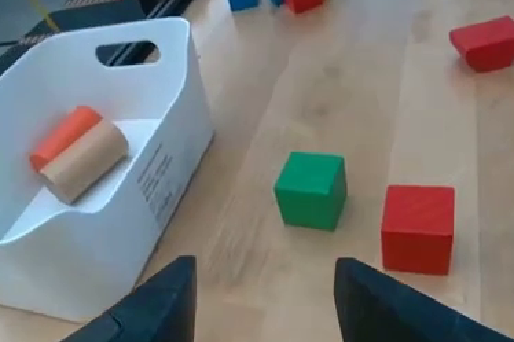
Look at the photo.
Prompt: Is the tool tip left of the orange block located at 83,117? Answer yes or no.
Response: No

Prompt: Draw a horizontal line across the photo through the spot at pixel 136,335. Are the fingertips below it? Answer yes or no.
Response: No.

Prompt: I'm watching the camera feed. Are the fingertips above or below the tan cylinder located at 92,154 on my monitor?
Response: The fingertips appear below the tan cylinder located at 92,154 in the image.

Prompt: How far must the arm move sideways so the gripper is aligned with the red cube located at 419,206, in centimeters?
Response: For the fingers to line up with the red cube located at 419,206, the hand should shift 7.7 centimeters to the right.

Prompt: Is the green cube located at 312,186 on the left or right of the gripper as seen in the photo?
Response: The green cube located at 312,186 lies to the gripper's right.

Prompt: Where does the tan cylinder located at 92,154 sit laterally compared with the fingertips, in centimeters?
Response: With respect to the gripper tips, the lateral displacement of the tan cylinder located at 92,154 is 10.5 centimeters to the left.

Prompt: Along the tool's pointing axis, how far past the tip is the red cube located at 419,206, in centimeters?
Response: In the pointing direction, the distance still to close between the jaws and the red cube located at 419,206 is 9.2 centimeters.

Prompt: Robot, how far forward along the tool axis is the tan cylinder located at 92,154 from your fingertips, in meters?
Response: Along where the gripper points, the separation between its tips and the tan cylinder located at 92,154 is 0.212 meters.

